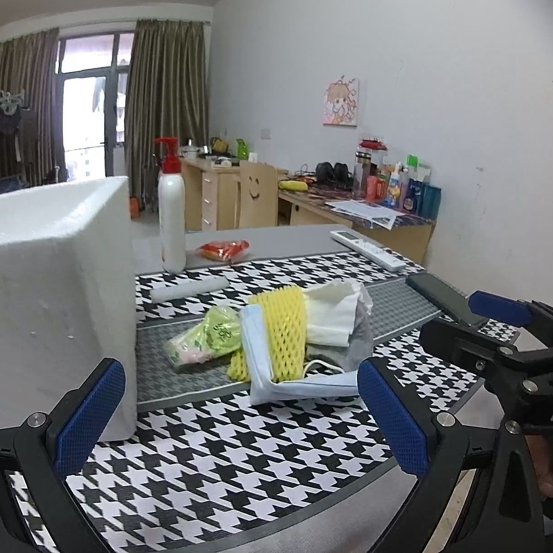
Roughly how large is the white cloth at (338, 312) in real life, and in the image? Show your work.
Physical size ≈ 6.5 cm
Edge pixels: (336, 280), (341, 347)
Size in the image = √((341 − 336)² + (347 − 280)²) = 67 px
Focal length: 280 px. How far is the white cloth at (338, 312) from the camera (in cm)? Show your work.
Depth = focal length × physical size ÷ size in the image = 280 × 6.5 ÷ 67 = 27.2 cm
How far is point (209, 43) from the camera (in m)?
2.904
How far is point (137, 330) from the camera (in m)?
0.300
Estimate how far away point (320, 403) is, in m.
0.225
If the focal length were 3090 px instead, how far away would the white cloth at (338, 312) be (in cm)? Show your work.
Depth = focal length × physical size ÷ size in the image = 3090 × 6.5 ÷ 67 = 299.8 cm
